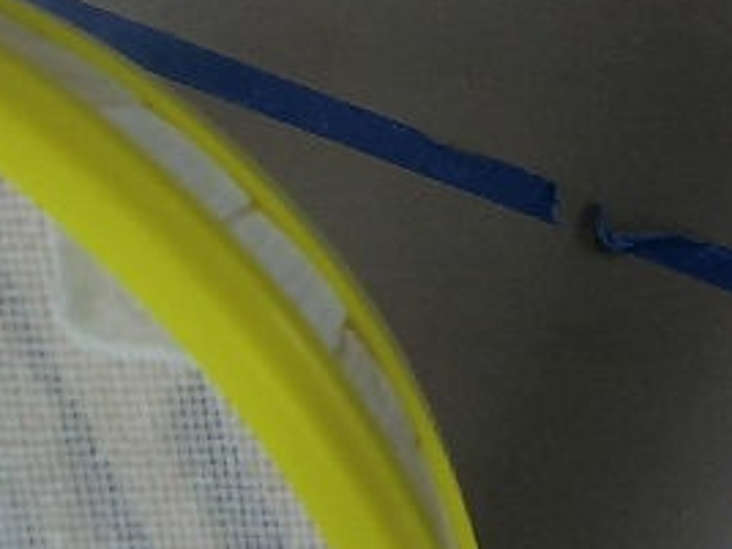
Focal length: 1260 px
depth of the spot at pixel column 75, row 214 about 0.108 m
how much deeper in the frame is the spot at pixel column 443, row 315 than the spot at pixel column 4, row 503 about 0.172 m
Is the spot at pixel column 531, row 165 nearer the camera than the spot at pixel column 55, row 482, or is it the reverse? the spot at pixel column 55, row 482
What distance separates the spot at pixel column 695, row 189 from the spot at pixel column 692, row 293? about 0.026 m
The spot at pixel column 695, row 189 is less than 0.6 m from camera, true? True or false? true
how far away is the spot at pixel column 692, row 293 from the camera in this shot about 0.314 m
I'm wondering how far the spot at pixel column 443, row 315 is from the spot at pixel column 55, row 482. about 0.183 m
